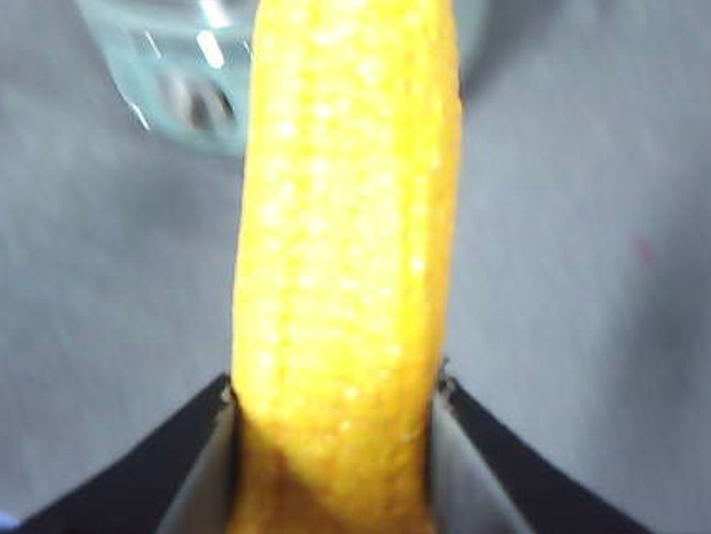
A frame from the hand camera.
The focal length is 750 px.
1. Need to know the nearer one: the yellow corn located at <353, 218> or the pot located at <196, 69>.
The yellow corn.
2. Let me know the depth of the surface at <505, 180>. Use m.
0.439 m.
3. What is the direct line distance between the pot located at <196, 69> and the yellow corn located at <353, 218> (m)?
0.274 m.
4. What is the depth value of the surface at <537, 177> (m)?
0.437 m.
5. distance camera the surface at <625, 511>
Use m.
0.347 m.
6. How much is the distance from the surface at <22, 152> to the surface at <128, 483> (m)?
0.458 m.
